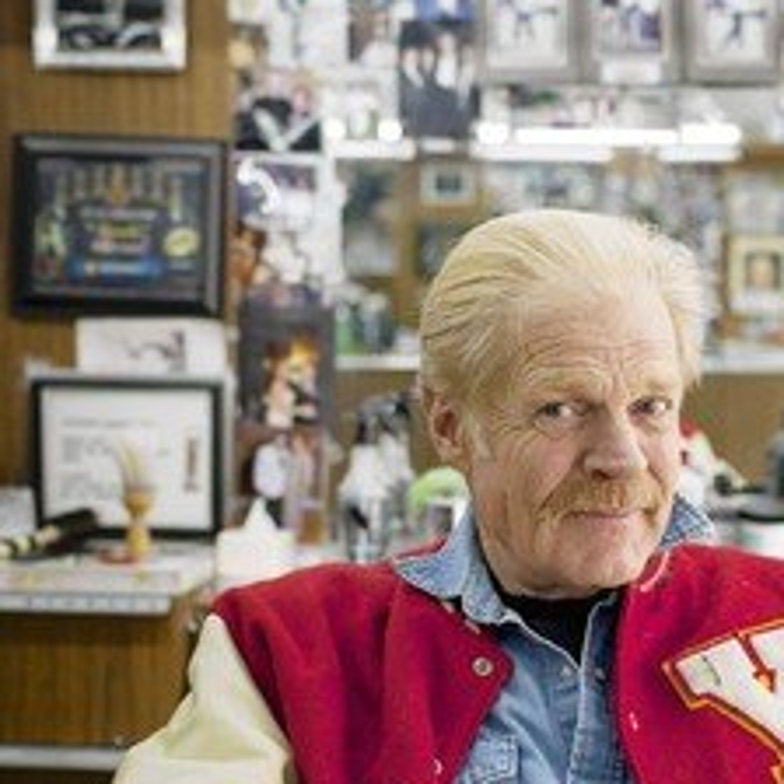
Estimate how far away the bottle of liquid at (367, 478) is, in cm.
368.0
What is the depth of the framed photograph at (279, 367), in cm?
377.9
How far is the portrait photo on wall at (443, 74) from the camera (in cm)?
375.0
